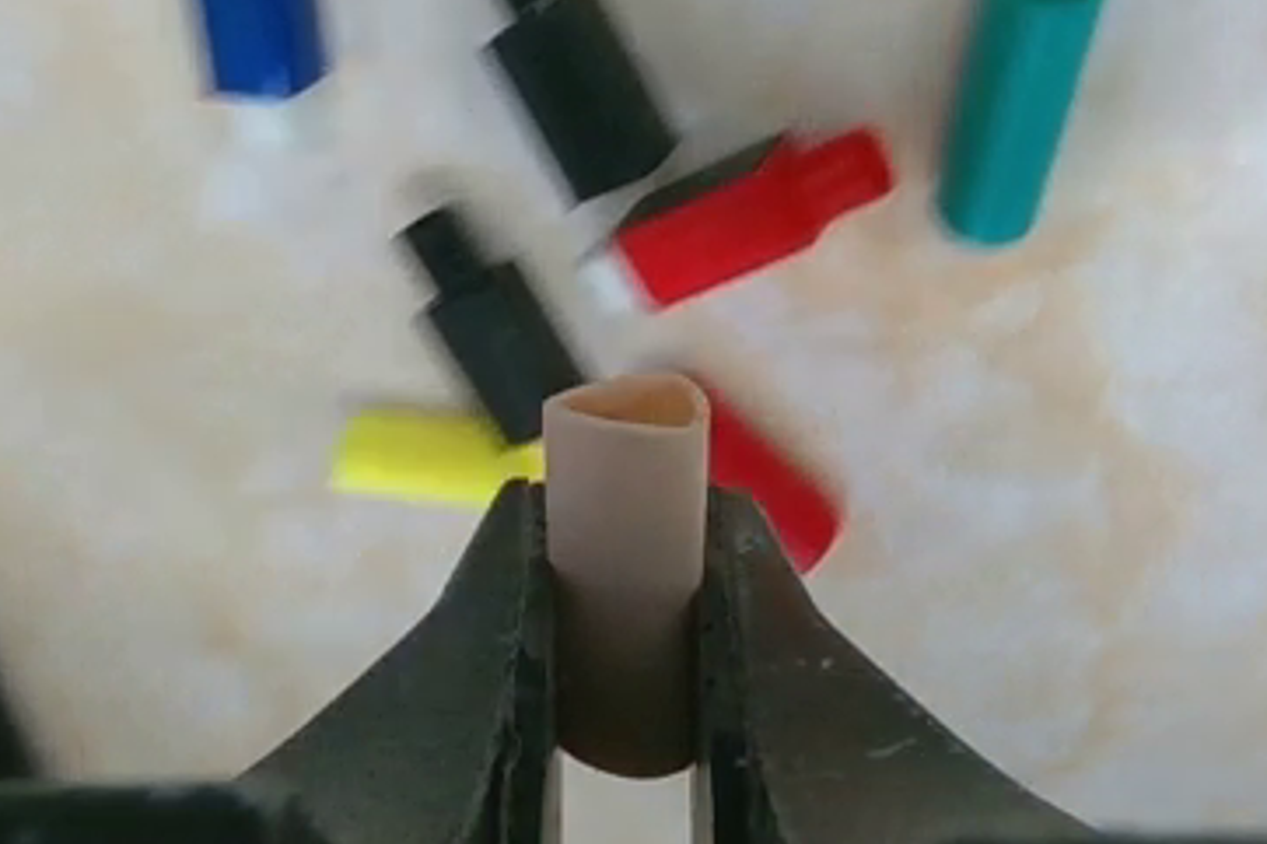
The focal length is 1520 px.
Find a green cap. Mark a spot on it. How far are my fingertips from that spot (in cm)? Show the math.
Where the fingertips would meet: pixel (637, 529), depth: about 14.9 cm
Green cap: pixel (1041, 1), depth: about 15.8 cm
Forward = object depth - fingertip depth = 15.8 - 14.9 = 0.9 cm
Right of the fingertips: about 4.2 cm
Down from the fingertips: about -5.4 cm
Total distance = sqrt(forward^2 + right^2 + down^2) = sqrt(0.9^2 + 4.2^2 + (-5.4)^2) = 6.9 cm
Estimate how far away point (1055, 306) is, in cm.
18.4
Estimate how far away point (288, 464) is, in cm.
24.3
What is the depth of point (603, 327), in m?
0.208
